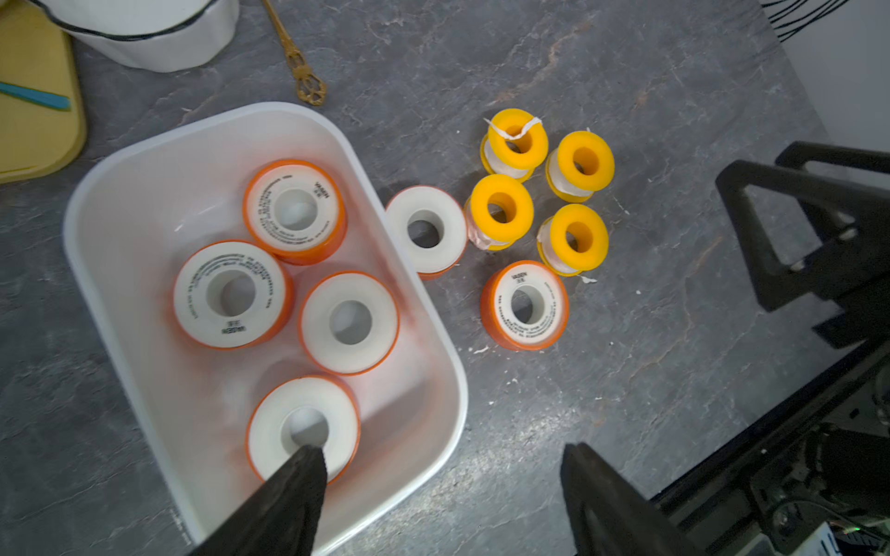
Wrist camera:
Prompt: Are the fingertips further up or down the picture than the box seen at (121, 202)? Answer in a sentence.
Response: In the picture, the fingertips appear further down.

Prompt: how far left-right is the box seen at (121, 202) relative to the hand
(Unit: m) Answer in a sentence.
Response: The lateral move that lines the hand up with the box seen at (121, 202) is 0.197 metres to the left.

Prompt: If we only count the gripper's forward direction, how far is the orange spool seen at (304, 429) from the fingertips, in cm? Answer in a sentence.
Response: Looking down the gripper's axis, the fingertips are behind the orange spool seen at (304, 429) by 9.7 centimetres.

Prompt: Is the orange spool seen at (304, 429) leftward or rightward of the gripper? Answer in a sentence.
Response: The lateral correction needed for the orange spool seen at (304, 429) is to the left.

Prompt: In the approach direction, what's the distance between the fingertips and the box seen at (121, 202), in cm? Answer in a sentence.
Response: Along the tool axis, the box seen at (121, 202) sits beyond the tool tip by 12.9 centimetres.

